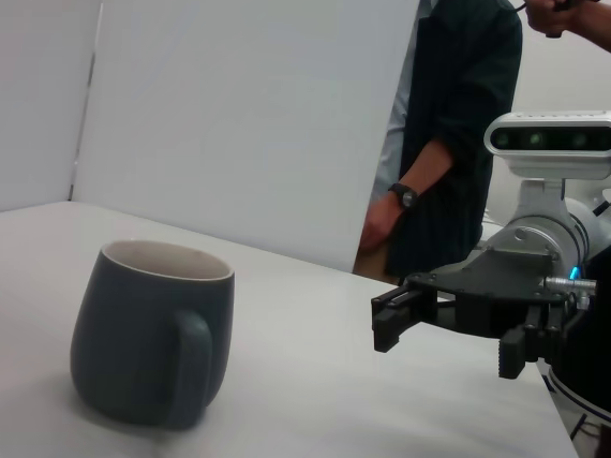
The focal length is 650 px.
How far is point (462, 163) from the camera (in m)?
1.445
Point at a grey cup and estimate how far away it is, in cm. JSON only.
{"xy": [150, 350], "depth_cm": 35.9}
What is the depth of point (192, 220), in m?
0.861
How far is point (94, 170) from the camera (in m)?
0.892
